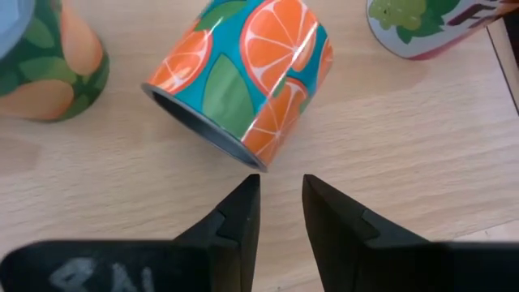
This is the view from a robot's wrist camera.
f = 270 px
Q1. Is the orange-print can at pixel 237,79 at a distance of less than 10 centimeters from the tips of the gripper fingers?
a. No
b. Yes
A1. b. Yes

